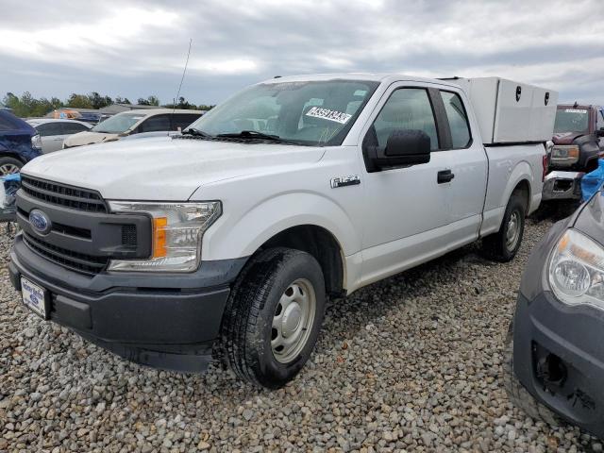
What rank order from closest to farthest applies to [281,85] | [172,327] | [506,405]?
1. [172,327]
2. [506,405]
3. [281,85]

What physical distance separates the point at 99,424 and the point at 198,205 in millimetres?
1252

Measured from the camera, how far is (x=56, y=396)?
8.43 ft

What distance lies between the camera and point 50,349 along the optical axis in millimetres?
3016

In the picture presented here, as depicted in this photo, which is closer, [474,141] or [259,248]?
[259,248]

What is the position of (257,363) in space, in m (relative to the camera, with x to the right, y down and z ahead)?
(-0.23, 0.70, 2.41)

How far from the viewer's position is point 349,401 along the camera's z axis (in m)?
2.60

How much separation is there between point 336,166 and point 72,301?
5.07 feet

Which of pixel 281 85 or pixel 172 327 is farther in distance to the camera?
pixel 281 85

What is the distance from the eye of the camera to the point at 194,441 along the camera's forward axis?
7.55ft

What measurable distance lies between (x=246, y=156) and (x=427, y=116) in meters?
1.85

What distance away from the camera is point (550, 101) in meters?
5.82

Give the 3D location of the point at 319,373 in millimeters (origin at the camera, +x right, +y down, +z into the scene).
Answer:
(105, 880, 2854)

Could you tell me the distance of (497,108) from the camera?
4.45 m

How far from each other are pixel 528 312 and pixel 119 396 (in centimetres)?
211

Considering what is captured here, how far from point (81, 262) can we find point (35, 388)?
3.10 feet

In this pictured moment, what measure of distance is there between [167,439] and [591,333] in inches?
75.3

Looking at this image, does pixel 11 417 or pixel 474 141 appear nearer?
pixel 11 417

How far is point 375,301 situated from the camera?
3875 millimetres

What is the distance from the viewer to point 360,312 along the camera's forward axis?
12.0 feet

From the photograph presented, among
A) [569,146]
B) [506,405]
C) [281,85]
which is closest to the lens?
[506,405]

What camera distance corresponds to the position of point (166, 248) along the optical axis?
2.11m

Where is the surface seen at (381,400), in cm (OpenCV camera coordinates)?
(44, 95, 260)
